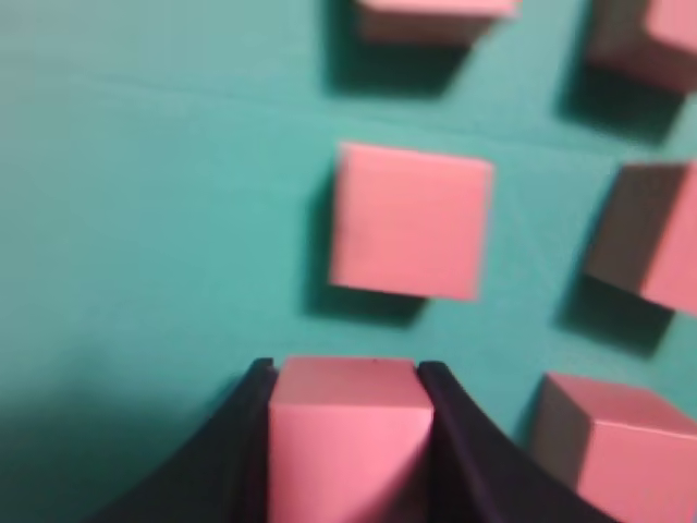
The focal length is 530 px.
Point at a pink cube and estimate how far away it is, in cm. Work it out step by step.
Position in the image: (349, 437)
Opposite edges: (268, 439), (428, 441)
Apparent size = sqrt((428 - 268)^2 + (441 - 439)^2) = 160 px
Physical size ≈ 2.8 cm
Distance = focal length * physical size / apparent size = 530 * 2.8 / 160 = 9.3 cm
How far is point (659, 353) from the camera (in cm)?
15.6
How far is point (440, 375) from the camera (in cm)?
10.7
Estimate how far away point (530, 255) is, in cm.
15.0
